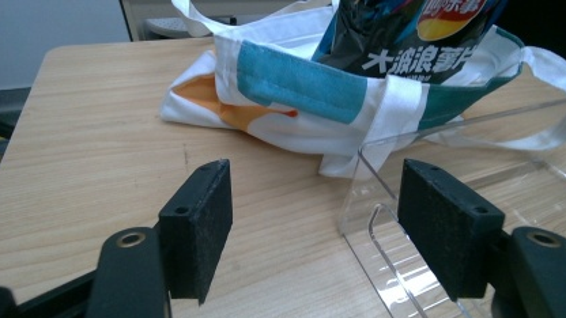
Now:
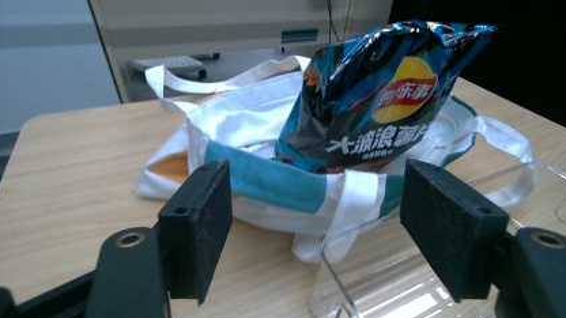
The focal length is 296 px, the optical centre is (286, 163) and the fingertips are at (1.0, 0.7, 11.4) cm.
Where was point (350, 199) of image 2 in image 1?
[392, 101]
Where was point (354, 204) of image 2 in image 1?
[396, 107]
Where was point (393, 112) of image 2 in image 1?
[438, 28]
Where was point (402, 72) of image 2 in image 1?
out of view
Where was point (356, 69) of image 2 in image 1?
out of view
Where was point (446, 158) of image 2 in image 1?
[491, 83]
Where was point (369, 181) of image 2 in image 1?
[412, 87]
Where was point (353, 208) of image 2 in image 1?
[394, 111]
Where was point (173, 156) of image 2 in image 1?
[199, 78]
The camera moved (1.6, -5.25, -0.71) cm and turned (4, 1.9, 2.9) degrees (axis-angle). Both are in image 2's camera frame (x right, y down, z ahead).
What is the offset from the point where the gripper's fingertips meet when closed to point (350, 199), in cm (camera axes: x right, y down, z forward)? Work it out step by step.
In image 1: (392, 101)
Lens distortion: small
Corrected for the turn = (392, 101) rotated by (-4, -1.9, -2.9) degrees = (377, 118)
Disparity in y = 118 − 199 = -81 px
Pixels from centre = 118 − 163 = -45 px
Depth = (focal length × move down − pixels from centre × move ahead) / disparity = (296 × (-5.25) − (-45) × (-0.71)) / (-81) = (-1554 − 31.95) / (-81) = -1585.95 / (-81) = 19.6 cm
Right of the camera = (x − centre x) × depth / focal length = (350 − 286) × 19.6 / 296 = 4.2 cm
Down from the camera = (y − centre y) × depth / focal length = (199 − 163) × 19.6 / 296 = 2.4 cm
From the fingertips = (right, down, depth) − fingertips = (4.2, 2.4, 19.6) − (1.0, 0.7, 11.4) = (3.2, 1.7, 8.2) cm
If I closed now, would that point be between the fingertips? no
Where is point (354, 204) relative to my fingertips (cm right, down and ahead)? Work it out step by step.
In image 1: (396, 107)
Lens distortion: small
Corrected for the turn = (396, 107) rotated by (-4, -1.9, -2.9) degrees = (381, 124)
Disparity in y = 124 − 204 = -80 px
Pixels from centre = 124 − 163 = -39 px
Depth = (focal length × move down − pixels from centre × move ahead) / disparity = (296 × (-5.25) − (-39) × (-0.71)) / (-80) = (-1554 − 27.69) / (-80) = -1581.69 / (-80) = 19.8 cm
Right of the camera = (x − centre x) × depth / focal length = (354 − 286) × 19.8 / 296 = 4.5 cm
Down from the camera = (y − centre y) × depth / focal length = (204 − 163) × 19.8 / 296 = 2.7 cm
From the fingertips = (right, down, depth) − fingertips = (4.5, 2.7, 19.8) − (1.0, 0.7, 11.4) = (3.5, 2.0, 8.4) cm
If I closed now, would that point be between the fingertips? no
